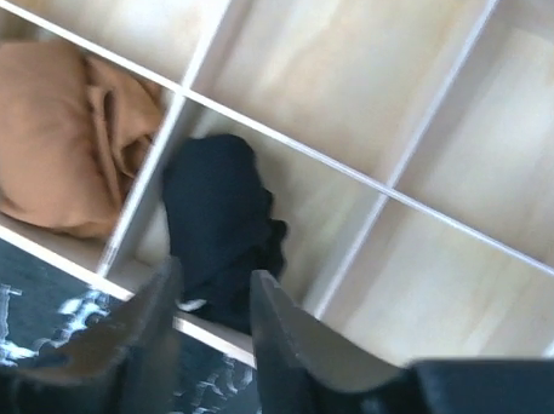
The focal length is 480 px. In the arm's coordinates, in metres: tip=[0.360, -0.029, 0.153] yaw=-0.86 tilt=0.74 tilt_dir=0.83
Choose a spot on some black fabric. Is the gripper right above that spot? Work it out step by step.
Black fabric: pixel (226, 236)
Spot straight below the gripper: (232, 232)
Error right in the image ≈ -0.003 m
Error up in the image ≈ -0.002 m
Image right, in the arm's axes = (cos(yaw), sin(yaw)) = (cos(-0.86), sin(-0.86)) = (0.652, -0.758)
Image up, in the arm's axes = (-sin(yaw), cos(yaw)) = (0.758, 0.652)
Move = error right · image right + error up · image up = -0.003 · (0.652, -0.758) + (-0.002) · (0.758, 0.652) = (-0.003, 0.001) m
Goal = tip + move = (0.360, -0.029) + (-0.003, 0.001) = (0.357, -0.028) m
Distance to move = √((-0.003)² + 0.001²) = 0.003 m
Lined up (within 0.02 m)? 0.003 < 0.02, so yes
